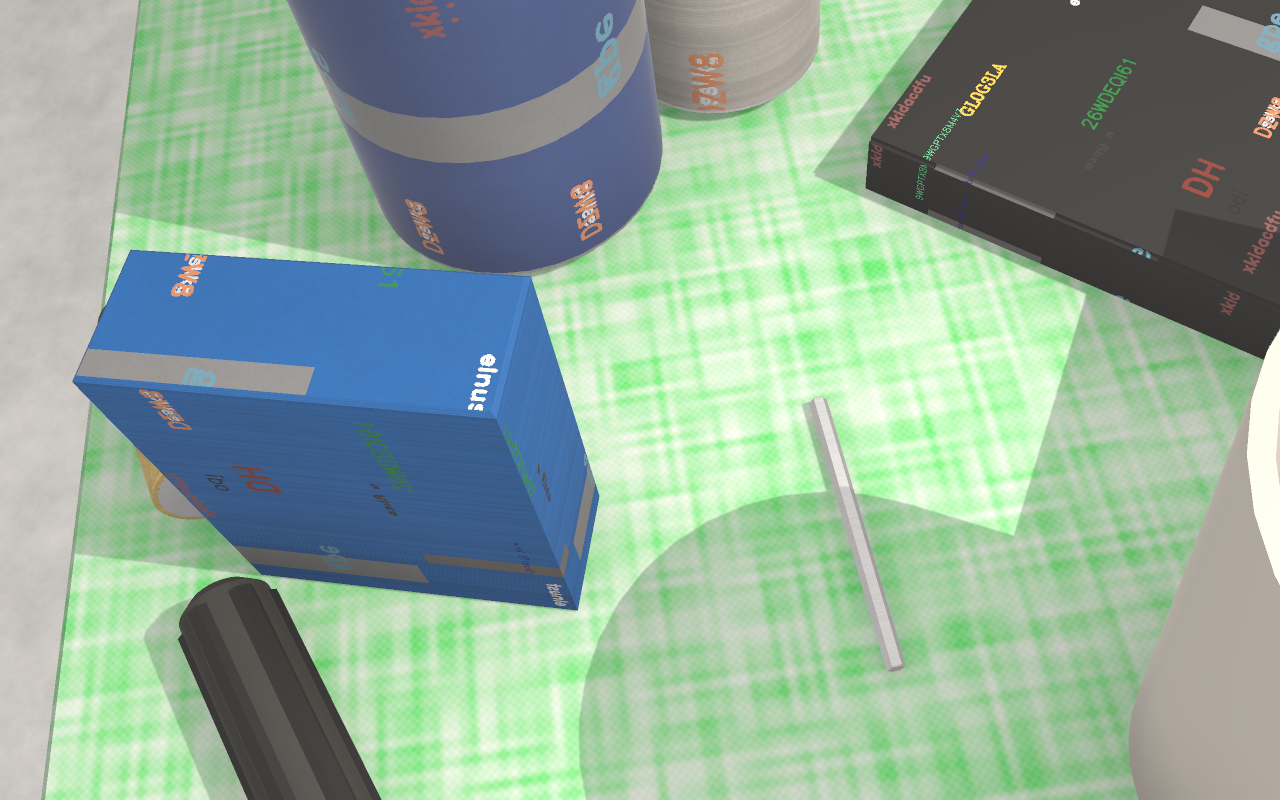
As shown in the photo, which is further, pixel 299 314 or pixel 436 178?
pixel 436 178

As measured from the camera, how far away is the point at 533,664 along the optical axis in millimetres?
250

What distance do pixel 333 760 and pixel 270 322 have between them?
8.4cm

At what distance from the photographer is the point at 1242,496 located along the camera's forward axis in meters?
0.14

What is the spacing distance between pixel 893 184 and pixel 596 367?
0.276ft

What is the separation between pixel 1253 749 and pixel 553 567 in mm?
124

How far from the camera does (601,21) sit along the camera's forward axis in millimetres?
247

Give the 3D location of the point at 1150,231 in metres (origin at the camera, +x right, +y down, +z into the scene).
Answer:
(0.110, -0.036, 0.266)

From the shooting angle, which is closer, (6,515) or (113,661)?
(113,661)

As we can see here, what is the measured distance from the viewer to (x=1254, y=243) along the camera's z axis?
0.26 m

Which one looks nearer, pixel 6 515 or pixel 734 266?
pixel 734 266

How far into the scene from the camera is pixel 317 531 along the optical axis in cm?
23.8

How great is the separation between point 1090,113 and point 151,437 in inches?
8.43

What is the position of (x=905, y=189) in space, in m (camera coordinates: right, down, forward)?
(0.063, -0.050, 0.293)

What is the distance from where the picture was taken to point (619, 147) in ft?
0.91

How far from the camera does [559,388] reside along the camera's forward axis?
0.22 meters

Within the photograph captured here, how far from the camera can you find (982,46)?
11.72 inches
